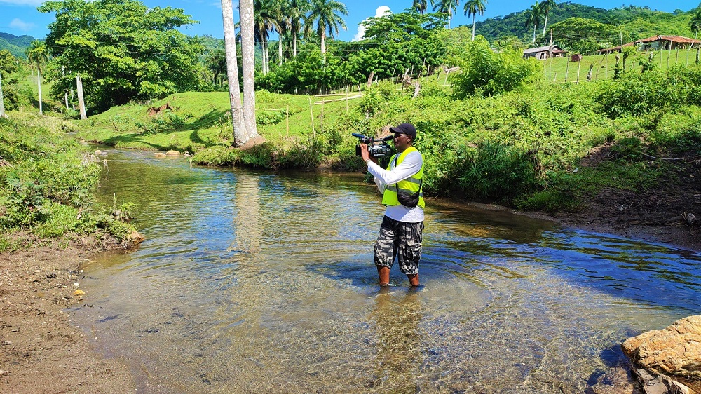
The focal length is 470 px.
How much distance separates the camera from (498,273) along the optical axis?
6.98m

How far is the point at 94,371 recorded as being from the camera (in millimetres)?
4125

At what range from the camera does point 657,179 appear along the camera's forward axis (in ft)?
35.6

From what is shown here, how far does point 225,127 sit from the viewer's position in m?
26.6

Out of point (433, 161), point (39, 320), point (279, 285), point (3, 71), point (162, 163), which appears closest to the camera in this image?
point (39, 320)

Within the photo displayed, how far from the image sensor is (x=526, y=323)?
5.27m

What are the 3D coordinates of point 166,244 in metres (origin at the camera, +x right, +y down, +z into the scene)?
(-3.26, 0.84, 8.41)

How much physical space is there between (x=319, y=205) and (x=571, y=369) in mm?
8463

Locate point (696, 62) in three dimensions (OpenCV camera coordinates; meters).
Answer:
(18.60, -7.22, 25.53)

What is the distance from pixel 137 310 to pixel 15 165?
667cm

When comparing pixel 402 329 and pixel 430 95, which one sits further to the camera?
pixel 430 95

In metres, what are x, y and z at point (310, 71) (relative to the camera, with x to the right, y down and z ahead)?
(-3.93, -12.50, 47.16)

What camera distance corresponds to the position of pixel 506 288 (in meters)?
6.35

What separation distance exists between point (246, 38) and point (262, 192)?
10.2 m

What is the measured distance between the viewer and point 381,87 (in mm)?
24375

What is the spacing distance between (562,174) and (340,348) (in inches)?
352

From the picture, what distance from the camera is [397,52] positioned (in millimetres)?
47344

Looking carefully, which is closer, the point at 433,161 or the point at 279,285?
the point at 279,285

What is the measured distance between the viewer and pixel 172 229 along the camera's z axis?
9.52m

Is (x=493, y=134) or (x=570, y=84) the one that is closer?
(x=493, y=134)

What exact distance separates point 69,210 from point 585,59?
47.5 m

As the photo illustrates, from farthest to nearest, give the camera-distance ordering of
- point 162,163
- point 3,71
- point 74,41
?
point 3,71 > point 74,41 > point 162,163

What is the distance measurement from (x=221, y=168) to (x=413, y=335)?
56.4 feet
